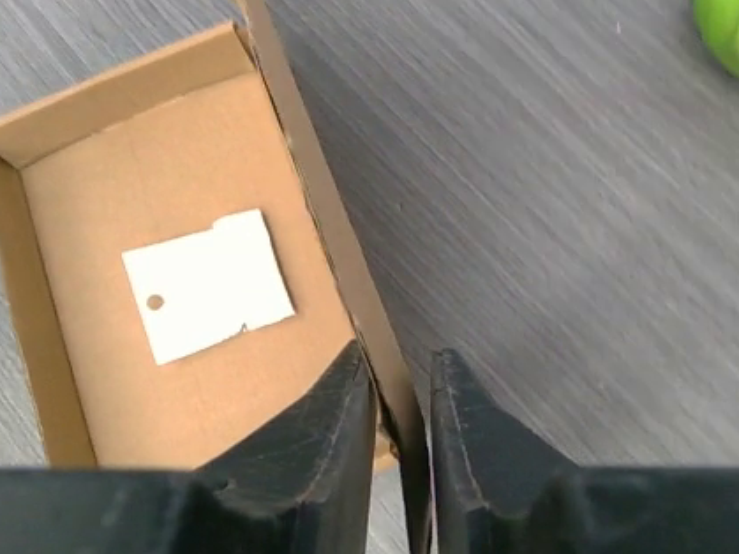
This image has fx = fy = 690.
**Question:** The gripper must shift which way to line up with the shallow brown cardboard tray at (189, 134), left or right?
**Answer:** left

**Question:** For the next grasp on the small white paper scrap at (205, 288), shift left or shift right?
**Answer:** left

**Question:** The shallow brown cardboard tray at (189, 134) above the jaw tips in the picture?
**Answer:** yes

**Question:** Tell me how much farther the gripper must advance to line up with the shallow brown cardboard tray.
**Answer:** 0.182 m

